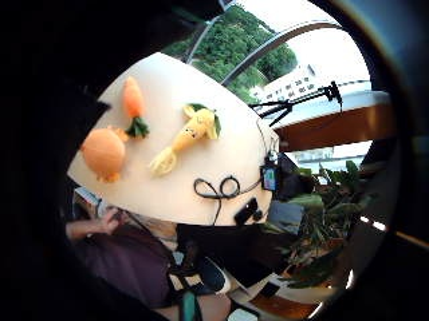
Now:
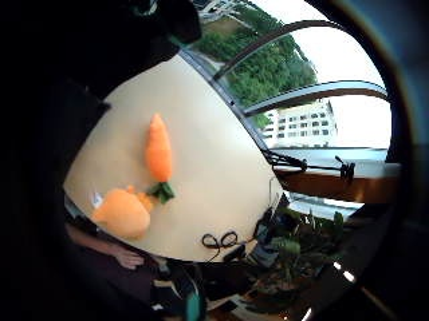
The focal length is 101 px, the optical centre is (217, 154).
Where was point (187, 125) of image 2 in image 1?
[158, 81]
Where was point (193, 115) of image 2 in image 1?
[163, 75]
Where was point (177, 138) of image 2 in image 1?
[152, 90]
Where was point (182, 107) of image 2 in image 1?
[153, 72]
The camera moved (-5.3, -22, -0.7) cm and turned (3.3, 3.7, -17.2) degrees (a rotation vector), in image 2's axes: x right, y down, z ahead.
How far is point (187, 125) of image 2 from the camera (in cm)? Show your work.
Match in image 1: (158, 81)
Lens distortion: too large to triangulate
Estimated depth ≈ 29.8 cm
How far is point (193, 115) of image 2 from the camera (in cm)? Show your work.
Match in image 1: (163, 75)
Lens distortion: too large to triangulate
Estimated depth ≈ 31.0 cm
